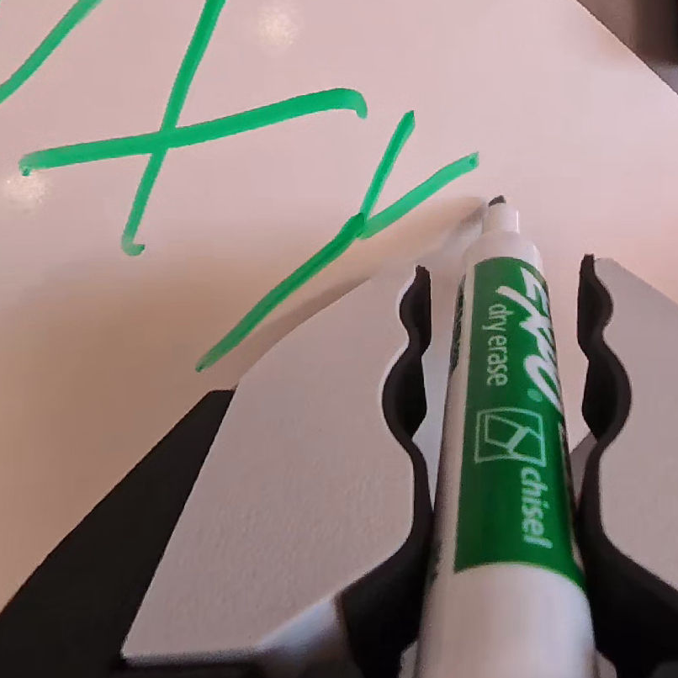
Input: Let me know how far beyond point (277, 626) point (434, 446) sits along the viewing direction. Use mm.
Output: Around 108mm deeper.
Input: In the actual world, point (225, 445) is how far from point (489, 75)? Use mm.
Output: Just about 107mm.
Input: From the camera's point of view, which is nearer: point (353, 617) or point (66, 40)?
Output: Point (353, 617), by the look of it.
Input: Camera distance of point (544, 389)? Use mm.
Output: About 89mm from the camera.
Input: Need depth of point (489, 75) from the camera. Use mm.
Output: 151mm.
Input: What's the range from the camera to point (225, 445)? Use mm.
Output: Roughly 92mm.
